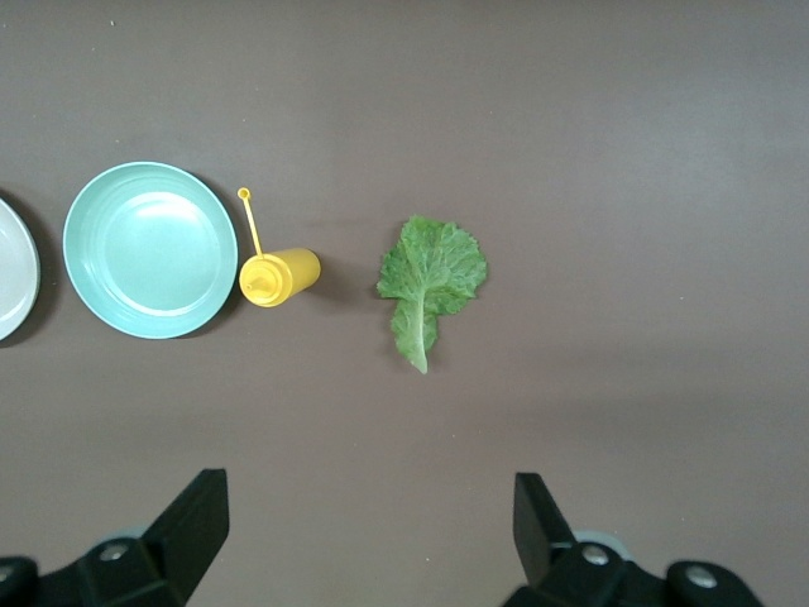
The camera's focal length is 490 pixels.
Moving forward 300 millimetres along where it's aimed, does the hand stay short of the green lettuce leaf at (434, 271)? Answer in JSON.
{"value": true}
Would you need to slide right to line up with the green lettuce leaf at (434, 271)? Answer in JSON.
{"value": true}
